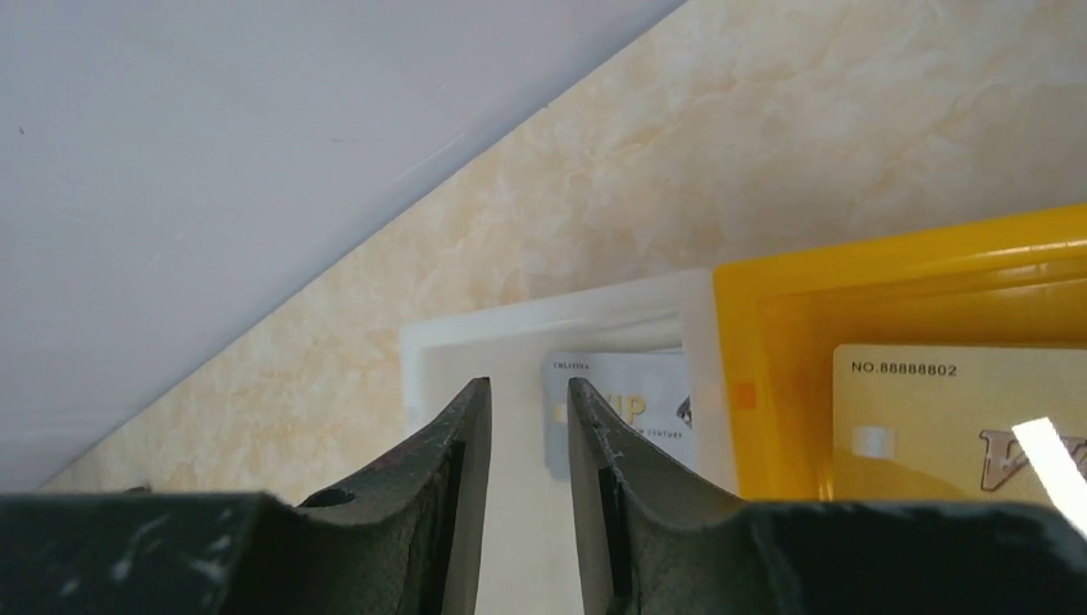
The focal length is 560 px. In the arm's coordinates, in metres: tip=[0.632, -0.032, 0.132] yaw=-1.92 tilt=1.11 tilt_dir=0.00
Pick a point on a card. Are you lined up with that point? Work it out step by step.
Card: at (635, 404)
Spot straight below the gripper: (664, 387)
Gap right in the image: about -0.013 m
Gap up in the image: about -0.007 m
Image right, in the arm's axes = (cos(yaw), sin(yaw)) = (cos(-1.92), sin(-1.92)) = (-0.342, -0.940)
Image up, in the arm's axes = (-sin(yaw), cos(yaw)) = (0.940, -0.342)
Move = gap right * image right + gap up * image up = -0.013 * (-0.342, -0.940) + (-0.007) * (0.940, -0.342) = (-0.002, 0.015) m
Goal = tip + move = (0.632, -0.032) + (-0.002, 0.015) = (0.630, -0.017) m
Distance to move = sqrt((-0.002)^2 + 0.015^2) = 0.015 m
Lined up (within 0.02 m)? 0.015 < 0.02, so yes
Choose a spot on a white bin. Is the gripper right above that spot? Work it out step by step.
White bin: at (513, 336)
Spot straight below the gripper: (664, 387)
Gap right in the image: about -0.029 m
Gap up in the image: about 0.017 m
Image right, in the arm's axes = (cos(yaw), sin(yaw)) = (cos(-1.92), sin(-1.92)) = (-0.342, -0.940)
Image up, in the arm's axes = (-sin(yaw), cos(yaw)) = (0.940, -0.342)
Move = gap right * image right + gap up * image up = -0.029 * (-0.342, -0.940) + 0.017 * (0.940, -0.342) = (0.026, 0.021) m
Goal = tip + move = (0.632, -0.032) + (0.026, 0.021) = (0.658, -0.011) m
Distance to move = sqrt(0.026^2 + 0.021^2) = 0.033 m
Lined up (within 0.02 m)? 0.033 >= 0.02, so no
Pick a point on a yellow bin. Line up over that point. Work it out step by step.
Yellow bin: at (897, 250)
Spot straight below the gripper: (664, 387)
Gap right in the image: about 0.086 m
Gap up in the image: about 0.031 m
Image right, in the arm's axes = (cos(yaw), sin(yaw)) = (cos(-1.92), sin(-1.92)) = (-0.342, -0.940)
Image up, in the arm's axes = (-sin(yaw), cos(yaw)) = (0.940, -0.342)
Move = gap right * image right + gap up * image up = 0.086 * (-0.342, -0.940) + 0.031 * (0.940, -0.342) = (0.000, -0.091) m
Goal = tip + move = (0.632, -0.032) + (0.000, -0.091) = (0.632, -0.123) m
Distance to move = sqrt(0.000^2 + (-0.091)^2) = 0.091 m
Already lined up (within 0.02 m)? 0.091 >= 0.02, so no
